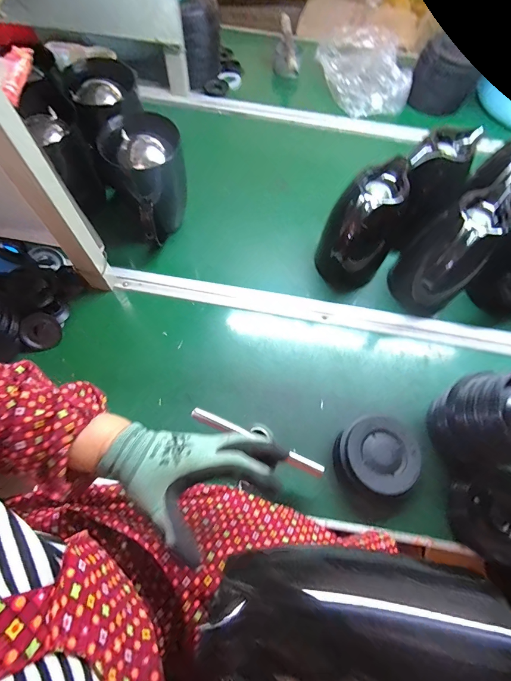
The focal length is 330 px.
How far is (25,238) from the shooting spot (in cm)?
59.4

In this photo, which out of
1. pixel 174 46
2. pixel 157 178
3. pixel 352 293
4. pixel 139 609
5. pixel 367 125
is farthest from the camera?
pixel 367 125

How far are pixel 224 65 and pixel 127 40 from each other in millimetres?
252

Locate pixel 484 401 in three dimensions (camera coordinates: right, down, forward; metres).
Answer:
(0.304, 0.081, 0.443)

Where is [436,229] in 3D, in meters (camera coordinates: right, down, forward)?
(0.295, -0.181, 0.543)

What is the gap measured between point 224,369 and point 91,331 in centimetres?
24.6

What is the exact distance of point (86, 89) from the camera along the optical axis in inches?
23.51

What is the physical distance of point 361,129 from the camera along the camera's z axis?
33.74 inches

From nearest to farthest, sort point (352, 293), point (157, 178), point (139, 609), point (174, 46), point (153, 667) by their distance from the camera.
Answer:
point (153, 667) → point (139, 609) → point (157, 178) → point (352, 293) → point (174, 46)

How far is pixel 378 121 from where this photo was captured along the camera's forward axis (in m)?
0.855

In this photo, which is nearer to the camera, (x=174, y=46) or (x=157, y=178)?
(x=157, y=178)

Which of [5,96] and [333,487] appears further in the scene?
[333,487]

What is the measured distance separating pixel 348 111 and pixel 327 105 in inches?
5.87

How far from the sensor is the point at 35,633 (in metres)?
0.183

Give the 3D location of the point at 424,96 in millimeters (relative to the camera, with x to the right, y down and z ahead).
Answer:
(437, -631, 862)

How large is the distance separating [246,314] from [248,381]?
0.134 metres

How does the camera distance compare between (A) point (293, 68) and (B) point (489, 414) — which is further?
(A) point (293, 68)

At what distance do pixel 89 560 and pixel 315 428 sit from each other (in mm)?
371

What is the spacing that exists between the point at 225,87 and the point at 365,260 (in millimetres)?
640

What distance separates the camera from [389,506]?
499 mm

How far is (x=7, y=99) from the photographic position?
34.6cm

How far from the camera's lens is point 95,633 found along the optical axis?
8.58 inches

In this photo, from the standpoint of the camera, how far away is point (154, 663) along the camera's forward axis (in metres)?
0.244
